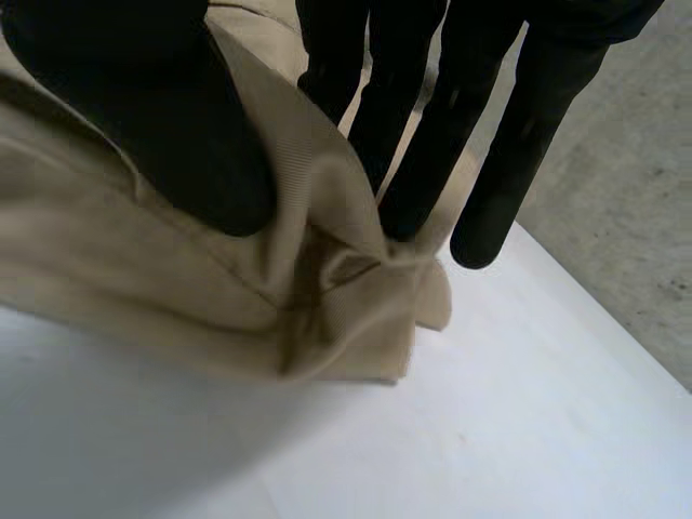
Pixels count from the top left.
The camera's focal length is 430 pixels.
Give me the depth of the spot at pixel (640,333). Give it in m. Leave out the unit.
0.516
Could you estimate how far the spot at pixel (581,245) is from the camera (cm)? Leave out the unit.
55.1
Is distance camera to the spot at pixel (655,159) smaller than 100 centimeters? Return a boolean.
True
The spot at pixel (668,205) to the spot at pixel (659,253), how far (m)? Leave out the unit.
0.056
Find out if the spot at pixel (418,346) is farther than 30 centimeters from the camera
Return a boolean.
False
